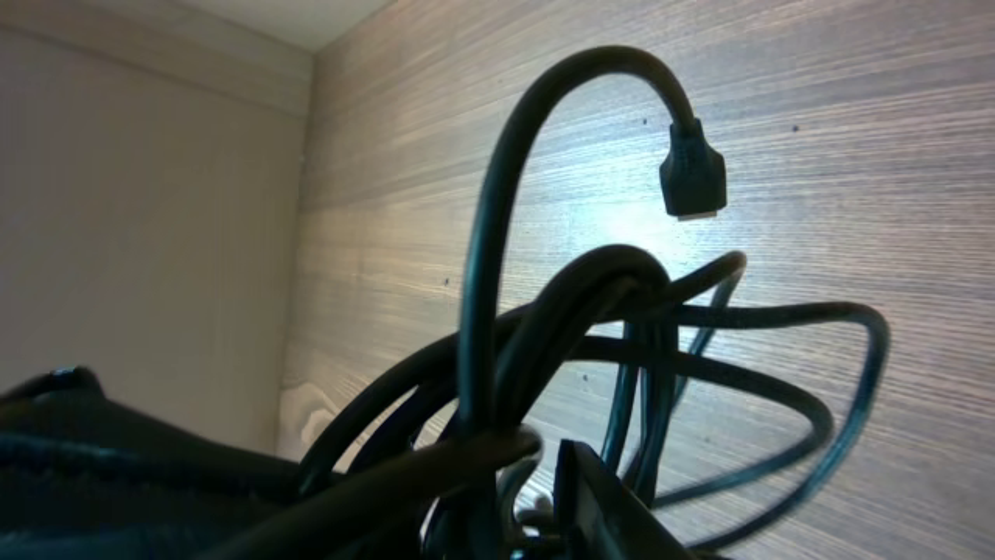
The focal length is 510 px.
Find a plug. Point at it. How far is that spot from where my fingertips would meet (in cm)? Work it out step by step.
Where the fingertips would meet: pixel (491, 463), depth ~ 9.5 cm
Plug: pixel (692, 170), depth ~ 16.3 cm
Ahead = object depth - fingertip depth = 16.3 - 9.5 = 6.8 cm
Right of the fingertips ~ 6.5 cm
Down from the fingertips ~ -7.0 cm
Straight-line distance = sqrt(ahead**2 + right**2 + down**2) = sqrt(6.8**2 + 6.5**2 + (-7.0)**2) = 11.7 cm
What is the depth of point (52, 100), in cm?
65.7
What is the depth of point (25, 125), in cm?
64.3
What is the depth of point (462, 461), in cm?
7.9
